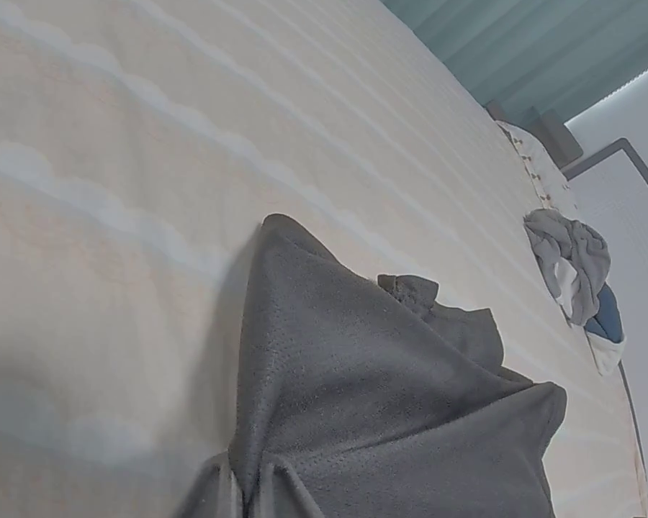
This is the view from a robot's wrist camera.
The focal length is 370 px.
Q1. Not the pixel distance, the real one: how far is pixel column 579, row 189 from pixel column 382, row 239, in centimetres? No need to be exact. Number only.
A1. 174

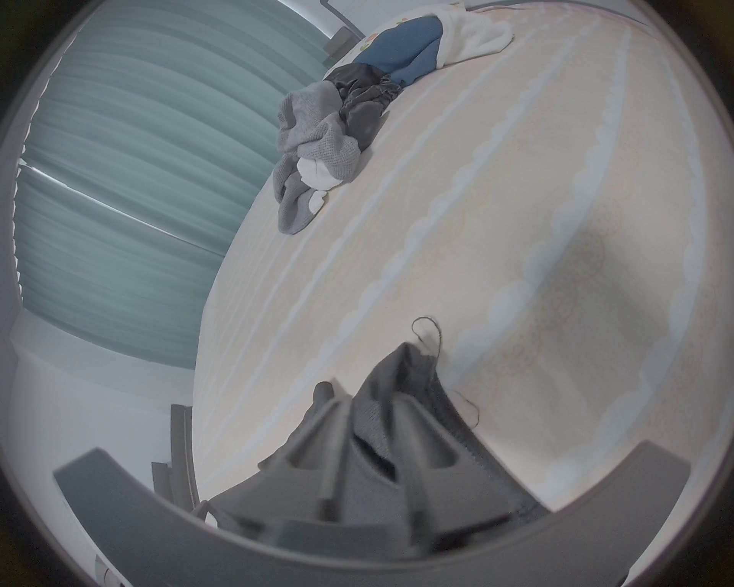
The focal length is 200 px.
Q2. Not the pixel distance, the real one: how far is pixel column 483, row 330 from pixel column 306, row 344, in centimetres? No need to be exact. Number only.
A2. 15

